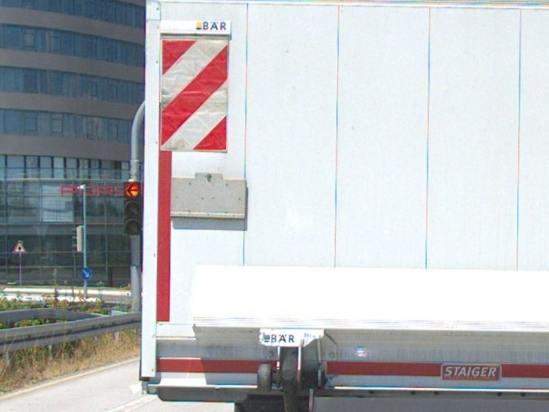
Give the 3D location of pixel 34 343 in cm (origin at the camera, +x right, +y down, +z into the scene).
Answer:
(-351, 193, 1826)

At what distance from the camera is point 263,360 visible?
4662mm

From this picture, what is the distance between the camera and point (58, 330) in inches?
766

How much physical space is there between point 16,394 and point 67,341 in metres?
4.23

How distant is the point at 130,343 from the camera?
24.1 meters

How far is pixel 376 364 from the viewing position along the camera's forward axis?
181 inches

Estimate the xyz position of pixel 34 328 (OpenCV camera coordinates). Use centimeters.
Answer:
(-392, 194, 2050)

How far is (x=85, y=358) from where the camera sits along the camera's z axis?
2055 centimetres

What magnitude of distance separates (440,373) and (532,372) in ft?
1.15

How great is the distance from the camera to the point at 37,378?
17288 millimetres

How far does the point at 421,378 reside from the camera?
15.1 ft

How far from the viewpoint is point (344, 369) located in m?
4.64

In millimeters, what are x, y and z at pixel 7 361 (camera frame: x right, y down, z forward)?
(-3973, 2227, 18647)

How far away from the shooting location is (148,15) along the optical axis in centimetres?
465
